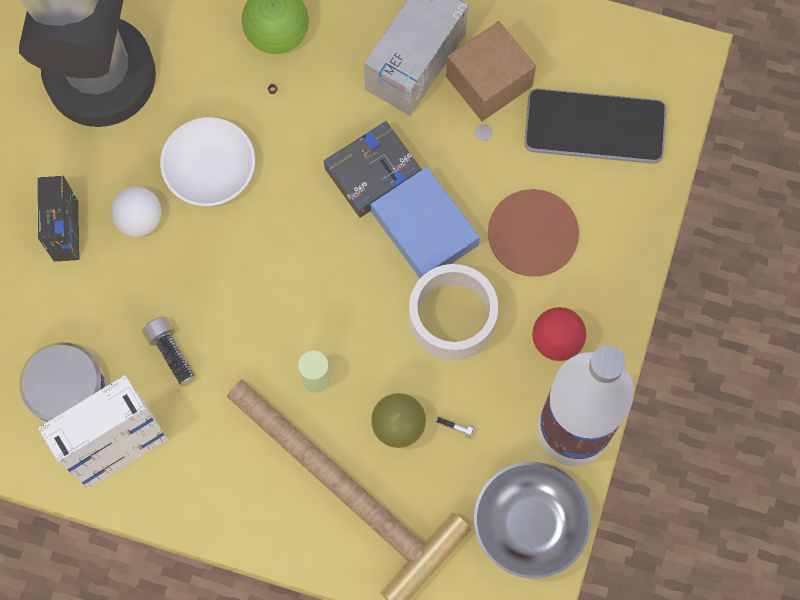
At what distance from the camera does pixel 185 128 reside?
1.78m

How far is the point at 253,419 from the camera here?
5.576 feet

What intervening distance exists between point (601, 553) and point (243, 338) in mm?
1025

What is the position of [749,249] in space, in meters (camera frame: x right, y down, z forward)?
(0.580, -0.084, 2.708)

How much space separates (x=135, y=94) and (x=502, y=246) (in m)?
0.43

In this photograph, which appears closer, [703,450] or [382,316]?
[382,316]

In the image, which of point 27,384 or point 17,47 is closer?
point 27,384

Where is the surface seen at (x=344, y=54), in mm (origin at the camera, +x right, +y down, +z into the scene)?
(-62, -276, 1832)

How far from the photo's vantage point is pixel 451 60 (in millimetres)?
1767

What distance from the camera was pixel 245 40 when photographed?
183.7 cm

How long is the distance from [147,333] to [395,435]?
28.6cm

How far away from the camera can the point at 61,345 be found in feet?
5.59

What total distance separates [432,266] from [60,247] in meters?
0.39

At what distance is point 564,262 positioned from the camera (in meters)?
1.76

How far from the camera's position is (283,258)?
176.6 cm

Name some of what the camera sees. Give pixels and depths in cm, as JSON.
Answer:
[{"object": "ball", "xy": [136, 211], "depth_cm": 172.6}]

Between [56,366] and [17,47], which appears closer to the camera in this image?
[56,366]

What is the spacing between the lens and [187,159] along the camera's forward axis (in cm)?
179.3
